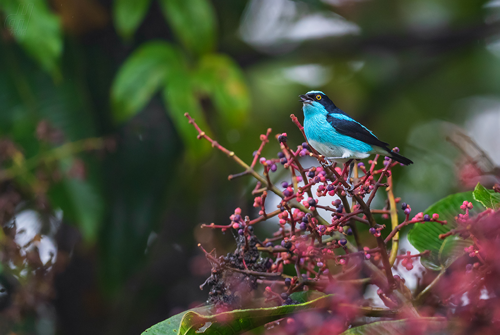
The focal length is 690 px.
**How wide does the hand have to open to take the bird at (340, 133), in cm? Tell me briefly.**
To fit around the bird at (340, 133), the fingers should spread 3.8 cm.

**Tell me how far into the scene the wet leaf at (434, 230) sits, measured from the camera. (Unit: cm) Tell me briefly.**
Seen from the camera, the wet leaf at (434, 230) lies at a depth of 63.7 cm.

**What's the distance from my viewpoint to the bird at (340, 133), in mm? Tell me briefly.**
The camera sees the bird at (340, 133) at a depth of 565 mm.

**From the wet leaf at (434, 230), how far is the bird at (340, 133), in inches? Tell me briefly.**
Straight-line distance, the wet leaf at (434, 230) to the bird at (340, 133): 5.8 in.

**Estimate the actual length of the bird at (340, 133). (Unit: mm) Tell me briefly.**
In the real world, the longest dimension of the bird at (340, 133) is about 104 mm.

